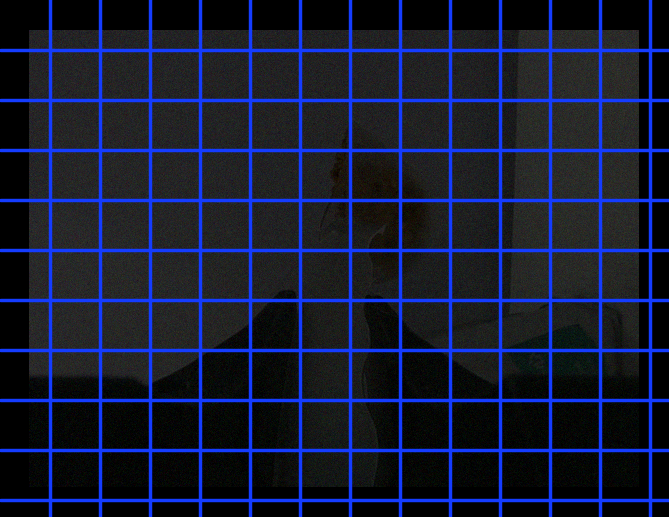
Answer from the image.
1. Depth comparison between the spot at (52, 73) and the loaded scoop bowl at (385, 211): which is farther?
the spot at (52, 73)
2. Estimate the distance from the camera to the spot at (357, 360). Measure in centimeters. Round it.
13 cm
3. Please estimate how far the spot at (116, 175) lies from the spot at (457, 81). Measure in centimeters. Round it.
57 cm
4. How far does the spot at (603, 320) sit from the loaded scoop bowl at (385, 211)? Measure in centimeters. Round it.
39 cm
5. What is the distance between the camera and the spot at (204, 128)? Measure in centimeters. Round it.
71 cm
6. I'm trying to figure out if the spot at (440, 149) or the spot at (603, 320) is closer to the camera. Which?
the spot at (603, 320)
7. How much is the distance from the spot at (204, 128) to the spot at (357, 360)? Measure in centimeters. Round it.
66 cm
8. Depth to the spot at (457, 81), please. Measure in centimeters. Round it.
69 cm
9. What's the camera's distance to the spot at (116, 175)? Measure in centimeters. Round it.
73 cm
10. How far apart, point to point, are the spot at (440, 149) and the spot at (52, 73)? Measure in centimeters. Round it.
61 cm
